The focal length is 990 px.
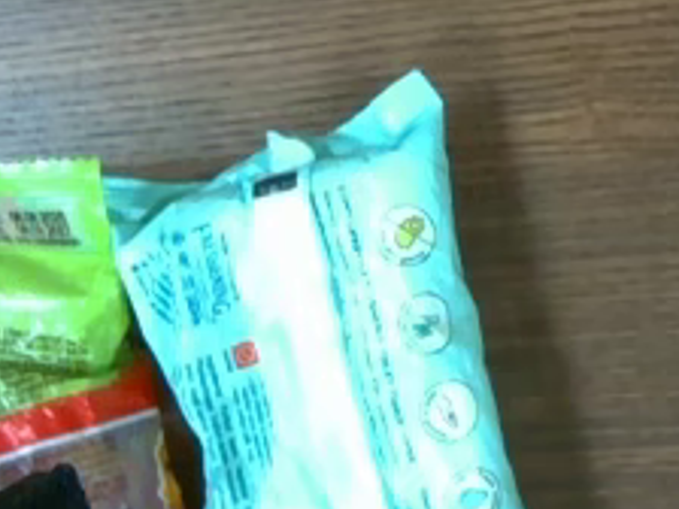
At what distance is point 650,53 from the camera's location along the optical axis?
220 mm

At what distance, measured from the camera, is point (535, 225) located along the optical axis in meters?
0.23

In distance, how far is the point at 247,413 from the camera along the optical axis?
22.3 cm

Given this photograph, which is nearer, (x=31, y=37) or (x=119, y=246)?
(x=119, y=246)

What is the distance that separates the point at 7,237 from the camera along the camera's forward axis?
9.46 inches

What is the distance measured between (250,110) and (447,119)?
4.8 cm

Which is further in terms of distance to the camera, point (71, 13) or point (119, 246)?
point (71, 13)

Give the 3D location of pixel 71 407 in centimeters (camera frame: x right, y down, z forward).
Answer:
(-5.6, 3.3, 23.7)

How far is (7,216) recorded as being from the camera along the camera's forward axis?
0.24m

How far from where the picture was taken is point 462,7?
0.23 m

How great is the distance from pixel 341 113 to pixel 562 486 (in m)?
0.10

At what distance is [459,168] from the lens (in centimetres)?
23.4

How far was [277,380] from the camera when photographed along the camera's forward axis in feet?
0.72

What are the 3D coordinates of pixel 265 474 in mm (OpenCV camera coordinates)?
(-14, 46, 222)

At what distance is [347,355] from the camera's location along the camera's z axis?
0.21m

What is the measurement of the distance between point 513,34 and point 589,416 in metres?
0.09

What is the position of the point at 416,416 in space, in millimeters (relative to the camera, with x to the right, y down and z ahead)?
(17, 33, 210)

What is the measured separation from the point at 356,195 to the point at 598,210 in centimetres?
5.9

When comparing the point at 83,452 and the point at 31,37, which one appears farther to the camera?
the point at 31,37

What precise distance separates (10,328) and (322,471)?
0.08 meters
